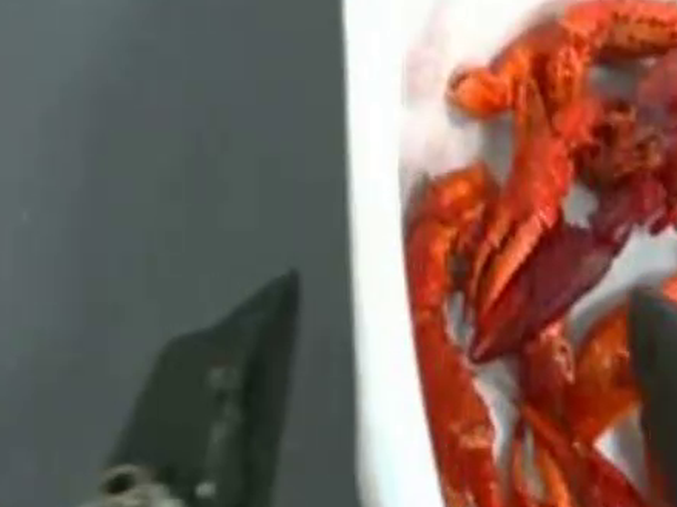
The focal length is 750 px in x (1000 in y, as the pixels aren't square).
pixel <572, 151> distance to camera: 17 centimeters.
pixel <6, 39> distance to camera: 20 centimeters.
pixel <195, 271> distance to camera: 18 centimeters.
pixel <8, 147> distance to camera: 19 centimeters.
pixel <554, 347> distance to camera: 16 centimeters.
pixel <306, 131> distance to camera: 20 centimeters.
